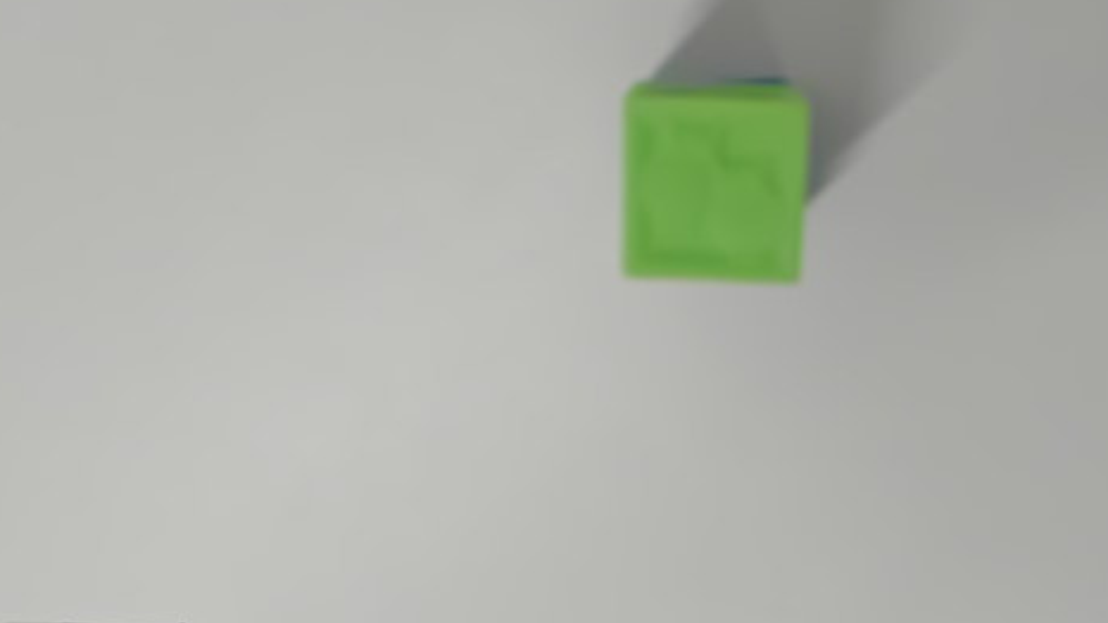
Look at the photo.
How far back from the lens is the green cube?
Approx. 35.5 centimeters.
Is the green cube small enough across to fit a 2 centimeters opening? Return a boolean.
False
